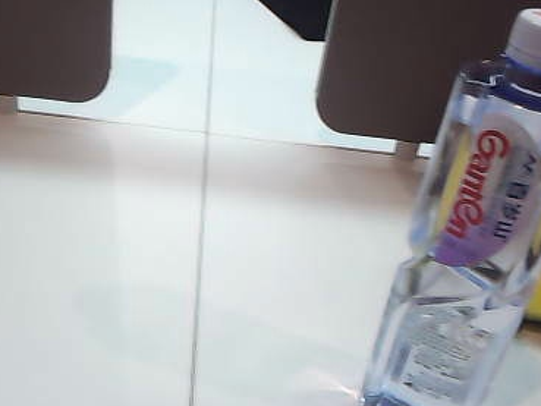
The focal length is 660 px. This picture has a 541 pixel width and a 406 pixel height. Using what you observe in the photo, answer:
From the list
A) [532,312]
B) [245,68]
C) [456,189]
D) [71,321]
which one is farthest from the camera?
[245,68]

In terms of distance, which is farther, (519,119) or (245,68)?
(245,68)

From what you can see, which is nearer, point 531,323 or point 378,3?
point 531,323

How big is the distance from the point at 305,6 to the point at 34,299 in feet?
2.721

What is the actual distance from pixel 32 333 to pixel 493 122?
285 mm

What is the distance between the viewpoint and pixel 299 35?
991 mm

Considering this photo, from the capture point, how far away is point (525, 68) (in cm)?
28.0

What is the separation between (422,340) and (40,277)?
0.249m

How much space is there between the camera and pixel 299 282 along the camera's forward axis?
0.488 metres

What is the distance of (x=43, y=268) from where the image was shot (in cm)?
45.0

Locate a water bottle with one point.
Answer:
(481,230)

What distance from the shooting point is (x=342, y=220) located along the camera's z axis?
1.866 ft

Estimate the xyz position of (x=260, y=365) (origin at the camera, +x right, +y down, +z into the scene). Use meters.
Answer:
(-0.007, 0.099, 0.410)

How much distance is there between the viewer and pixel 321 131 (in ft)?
2.348

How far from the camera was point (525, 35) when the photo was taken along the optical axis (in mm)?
277

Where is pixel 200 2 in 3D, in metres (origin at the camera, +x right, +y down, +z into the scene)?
(-0.114, -0.327, 1.072)

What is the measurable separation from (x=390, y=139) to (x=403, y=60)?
0.129 m

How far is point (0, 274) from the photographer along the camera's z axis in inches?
17.17
